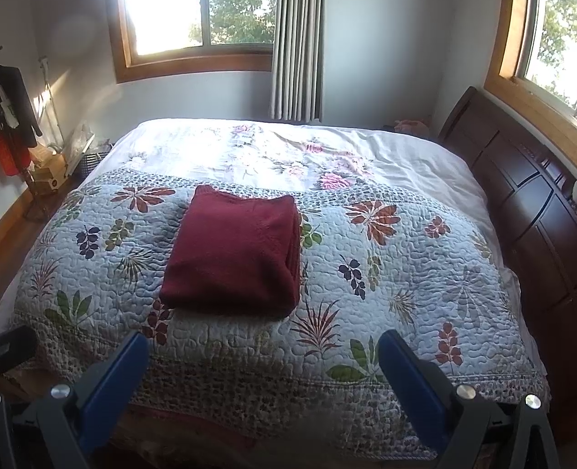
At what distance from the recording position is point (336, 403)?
1.374 feet

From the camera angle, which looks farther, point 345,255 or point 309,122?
point 309,122

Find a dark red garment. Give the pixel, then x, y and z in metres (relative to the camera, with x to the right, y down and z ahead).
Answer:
(235, 258), at (-0.089, 0.040, 0.460)

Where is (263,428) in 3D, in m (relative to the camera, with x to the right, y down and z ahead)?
(-0.039, 0.356, 0.427)

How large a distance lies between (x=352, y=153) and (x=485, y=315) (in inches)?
37.37

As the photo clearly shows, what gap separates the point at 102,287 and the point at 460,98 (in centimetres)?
199.4

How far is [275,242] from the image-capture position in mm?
484

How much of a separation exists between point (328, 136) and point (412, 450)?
4.449 feet

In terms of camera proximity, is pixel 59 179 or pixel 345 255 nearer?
pixel 345 255

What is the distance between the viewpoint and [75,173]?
82.57 inches

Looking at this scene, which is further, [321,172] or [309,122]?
[309,122]

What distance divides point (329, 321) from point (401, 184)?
31.99 inches

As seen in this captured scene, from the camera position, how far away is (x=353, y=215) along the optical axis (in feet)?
2.206

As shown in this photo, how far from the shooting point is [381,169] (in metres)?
1.187

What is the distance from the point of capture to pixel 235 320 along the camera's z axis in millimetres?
452

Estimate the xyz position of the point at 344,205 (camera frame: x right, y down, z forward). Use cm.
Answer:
(14.4, -7.5, 71.1)

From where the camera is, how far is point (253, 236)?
0.494m

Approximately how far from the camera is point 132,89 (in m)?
1.923
